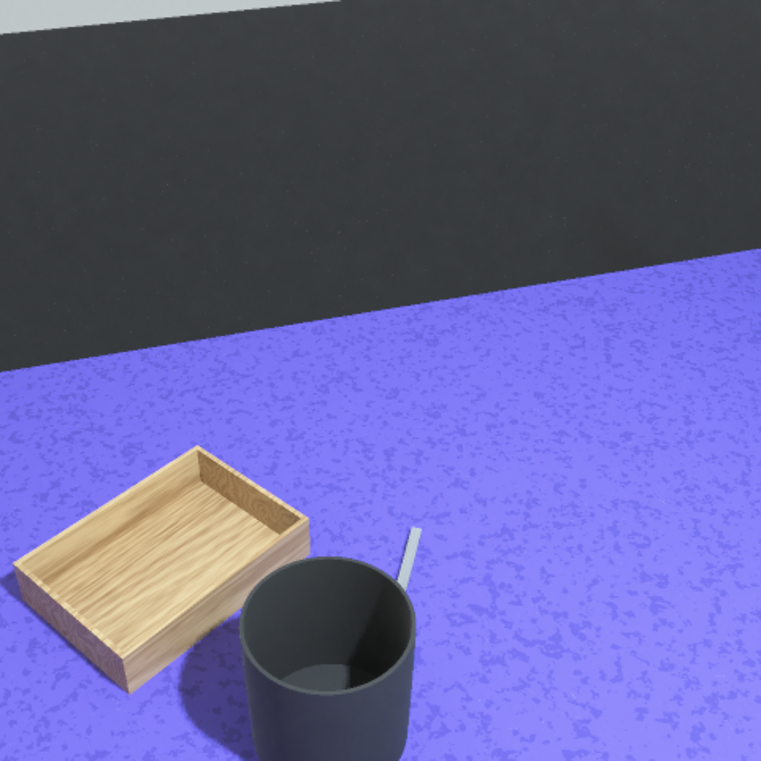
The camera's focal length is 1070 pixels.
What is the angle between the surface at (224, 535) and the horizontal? 0°.
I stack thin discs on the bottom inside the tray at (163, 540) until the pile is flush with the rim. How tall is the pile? 0.04 m.
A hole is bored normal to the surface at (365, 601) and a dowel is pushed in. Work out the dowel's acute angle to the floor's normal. 89°.
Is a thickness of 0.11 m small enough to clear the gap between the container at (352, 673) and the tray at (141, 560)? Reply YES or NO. NO.
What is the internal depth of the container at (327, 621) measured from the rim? 0.12 m.
